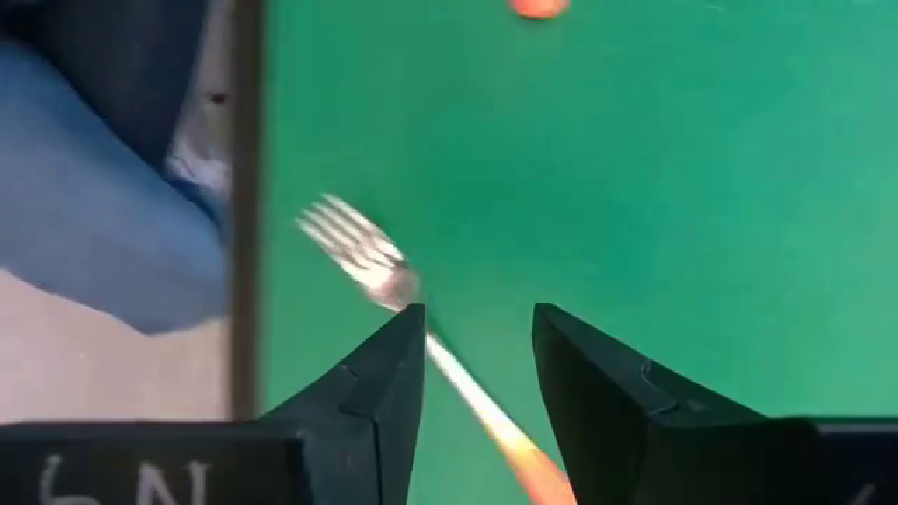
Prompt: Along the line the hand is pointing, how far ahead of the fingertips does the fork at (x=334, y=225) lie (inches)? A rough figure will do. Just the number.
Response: 4

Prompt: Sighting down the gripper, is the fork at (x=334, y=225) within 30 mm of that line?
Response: nope

